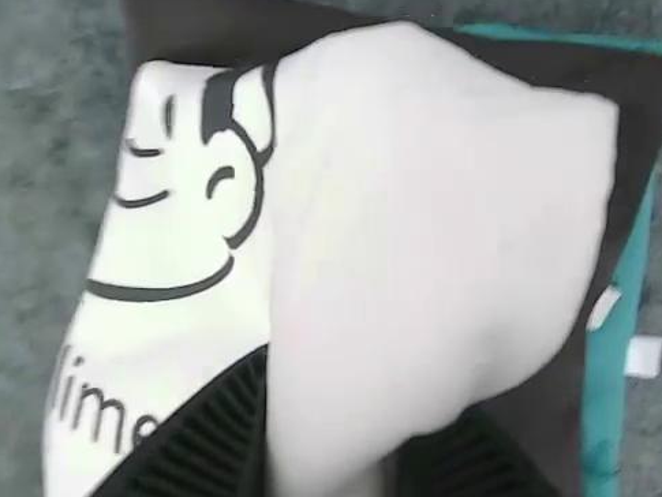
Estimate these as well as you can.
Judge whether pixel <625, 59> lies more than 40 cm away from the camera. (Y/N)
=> N
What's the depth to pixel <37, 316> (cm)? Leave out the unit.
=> 22.3
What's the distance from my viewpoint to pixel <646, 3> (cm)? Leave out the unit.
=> 20.9
